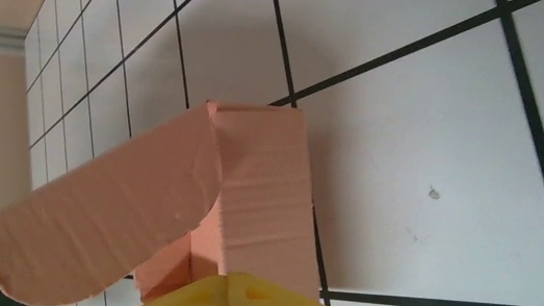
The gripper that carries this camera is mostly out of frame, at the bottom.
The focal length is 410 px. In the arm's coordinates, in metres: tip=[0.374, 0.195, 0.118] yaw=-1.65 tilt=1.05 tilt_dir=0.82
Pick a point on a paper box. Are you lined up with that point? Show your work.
Paper box: at (203, 197)
Where the gripper would land if it went straight down: (449, 248)
Gap right in the picture ≈ -0.047 m
Gap up in the picture ≈ 0.021 m
Picture right, in the arm's axes = (cos(yaw), sin(yaw)) = (cos(-1.65), sin(-1.65)) = (-0.079, -0.997)
Picture up, in the arm's axes = (-sin(yaw), cos(yaw)) = (0.997, -0.079)
Move = gap right · picture right + gap up · picture up = -0.047 · (-0.079, -0.997) + 0.021 · (0.997, -0.079) = (0.025, 0.045) m
New position = tip + move = (0.374, 0.195) + (0.025, 0.045) = (0.399, 0.240) m
Length of the move = √(0.025² + 0.045²) = 0.051 m
Lined up (within 0.02 m)? 0.051 ≥ 0.02, so no
